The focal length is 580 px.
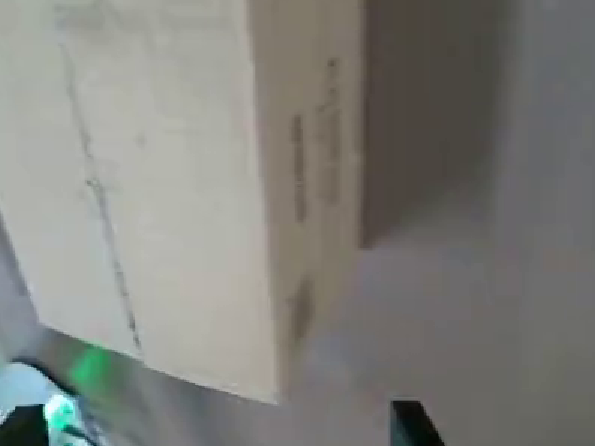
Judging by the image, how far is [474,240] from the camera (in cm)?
52.1

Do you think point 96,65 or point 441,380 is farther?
point 441,380

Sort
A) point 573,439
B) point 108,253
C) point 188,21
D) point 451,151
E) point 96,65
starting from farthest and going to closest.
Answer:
point 573,439 > point 451,151 > point 108,253 > point 96,65 > point 188,21

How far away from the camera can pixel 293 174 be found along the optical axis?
369 millimetres

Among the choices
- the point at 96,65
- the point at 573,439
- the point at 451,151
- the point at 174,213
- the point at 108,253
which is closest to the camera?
the point at 96,65

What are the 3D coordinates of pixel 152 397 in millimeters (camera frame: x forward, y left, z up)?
(856, 217, -259)

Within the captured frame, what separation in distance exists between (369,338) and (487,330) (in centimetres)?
12.4

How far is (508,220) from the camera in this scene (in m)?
0.499

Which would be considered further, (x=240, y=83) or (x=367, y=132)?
(x=367, y=132)

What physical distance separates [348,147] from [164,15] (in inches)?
8.66

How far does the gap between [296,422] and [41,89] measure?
0.550m

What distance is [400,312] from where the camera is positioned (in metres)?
0.594

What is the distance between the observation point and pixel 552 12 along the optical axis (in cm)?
40.7

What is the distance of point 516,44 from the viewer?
426mm

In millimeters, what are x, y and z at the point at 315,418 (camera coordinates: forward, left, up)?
(731, -21, -242)

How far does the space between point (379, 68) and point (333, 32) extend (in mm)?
84

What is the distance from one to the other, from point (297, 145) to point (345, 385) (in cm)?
39.4

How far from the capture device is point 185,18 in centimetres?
28.6

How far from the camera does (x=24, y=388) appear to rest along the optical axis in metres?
0.932

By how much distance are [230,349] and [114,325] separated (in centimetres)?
10.5

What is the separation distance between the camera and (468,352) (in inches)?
23.12

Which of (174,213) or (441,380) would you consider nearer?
(174,213)

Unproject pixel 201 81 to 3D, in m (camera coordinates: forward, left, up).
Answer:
(0.302, 0.051, 0.075)
